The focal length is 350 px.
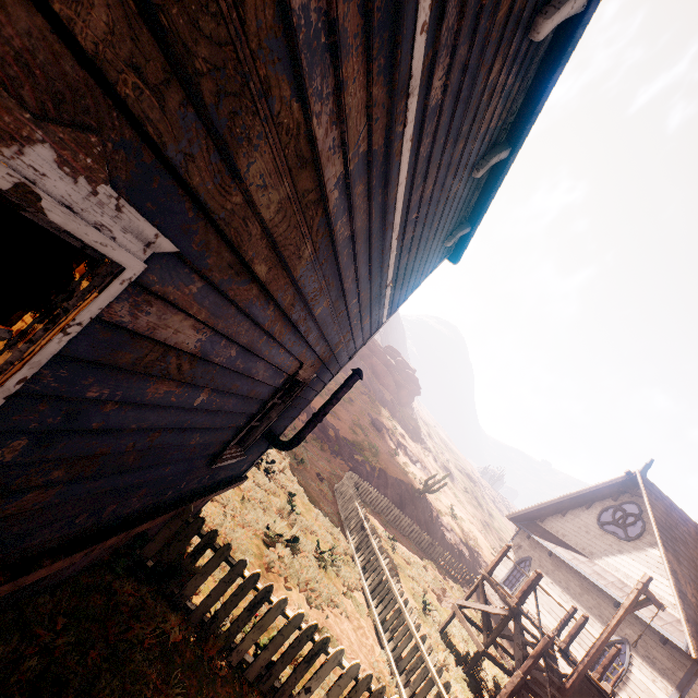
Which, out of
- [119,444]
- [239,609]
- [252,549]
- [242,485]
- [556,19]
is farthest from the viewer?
[242,485]

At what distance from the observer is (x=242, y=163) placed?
4.91 feet

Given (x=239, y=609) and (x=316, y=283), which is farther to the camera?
(x=239, y=609)

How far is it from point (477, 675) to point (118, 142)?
14749 millimetres

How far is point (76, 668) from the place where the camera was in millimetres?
3182

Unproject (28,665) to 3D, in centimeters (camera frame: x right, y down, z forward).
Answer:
(-267, 265, 292)

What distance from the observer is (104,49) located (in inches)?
35.6

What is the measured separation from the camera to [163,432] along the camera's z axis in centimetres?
273

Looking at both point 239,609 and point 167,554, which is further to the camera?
point 239,609

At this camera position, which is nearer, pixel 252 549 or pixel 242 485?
pixel 252 549

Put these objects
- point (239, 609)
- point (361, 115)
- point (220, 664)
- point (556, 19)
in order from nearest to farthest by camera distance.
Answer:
1. point (361, 115)
2. point (556, 19)
3. point (220, 664)
4. point (239, 609)

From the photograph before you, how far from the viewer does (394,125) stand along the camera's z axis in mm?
2227

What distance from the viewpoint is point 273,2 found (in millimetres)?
1161

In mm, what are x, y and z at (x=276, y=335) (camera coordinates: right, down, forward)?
(-648, -122, 3117)

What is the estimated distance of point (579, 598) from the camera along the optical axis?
15078mm

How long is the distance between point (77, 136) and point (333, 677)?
7624 millimetres

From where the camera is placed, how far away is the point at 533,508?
19906 millimetres

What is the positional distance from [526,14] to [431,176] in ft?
4.07

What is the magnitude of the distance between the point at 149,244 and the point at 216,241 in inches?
14.9

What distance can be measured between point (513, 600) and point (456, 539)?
1740 centimetres

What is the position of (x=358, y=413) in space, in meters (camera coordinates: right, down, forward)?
(0.82, 5.76, 30.97)

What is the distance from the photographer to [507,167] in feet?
15.3

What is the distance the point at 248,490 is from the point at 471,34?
31.1 ft
